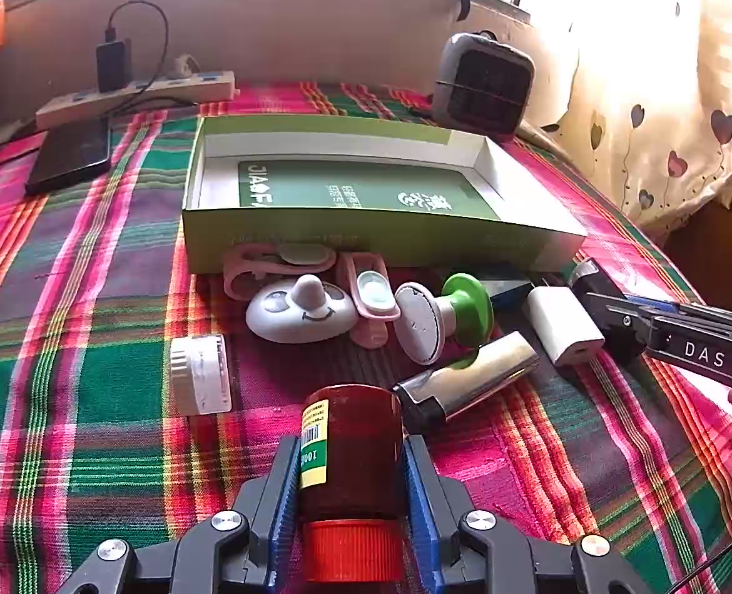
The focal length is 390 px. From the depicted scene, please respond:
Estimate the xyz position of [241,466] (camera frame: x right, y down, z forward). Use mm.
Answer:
(-41, 55, 114)

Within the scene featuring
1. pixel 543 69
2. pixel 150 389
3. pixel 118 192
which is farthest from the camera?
pixel 543 69

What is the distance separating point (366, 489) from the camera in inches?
3.45

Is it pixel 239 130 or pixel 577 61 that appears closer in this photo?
pixel 239 130

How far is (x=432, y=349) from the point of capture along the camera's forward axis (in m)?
0.15

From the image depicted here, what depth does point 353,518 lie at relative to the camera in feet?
0.28

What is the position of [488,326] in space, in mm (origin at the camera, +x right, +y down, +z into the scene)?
(51, 12, 155)

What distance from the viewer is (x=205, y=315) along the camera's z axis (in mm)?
157

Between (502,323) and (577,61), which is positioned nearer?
(502,323)

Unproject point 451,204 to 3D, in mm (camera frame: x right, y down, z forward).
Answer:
(63, -69, 275)

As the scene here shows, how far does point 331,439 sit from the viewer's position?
3.79 inches

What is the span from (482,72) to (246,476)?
46.4 cm

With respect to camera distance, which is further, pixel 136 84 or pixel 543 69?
pixel 543 69

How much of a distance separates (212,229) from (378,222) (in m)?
0.08

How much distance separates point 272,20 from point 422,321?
1.716 ft

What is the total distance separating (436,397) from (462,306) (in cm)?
4.0

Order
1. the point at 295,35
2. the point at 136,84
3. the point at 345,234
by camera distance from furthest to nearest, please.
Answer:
the point at 295,35 → the point at 136,84 → the point at 345,234

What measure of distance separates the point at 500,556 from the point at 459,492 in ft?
0.08

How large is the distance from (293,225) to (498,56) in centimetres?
38.2

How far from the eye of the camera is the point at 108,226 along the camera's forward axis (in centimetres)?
19.2

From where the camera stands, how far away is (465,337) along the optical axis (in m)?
0.16

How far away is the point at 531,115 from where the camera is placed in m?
0.63

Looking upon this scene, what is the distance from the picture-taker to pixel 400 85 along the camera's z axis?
560 mm
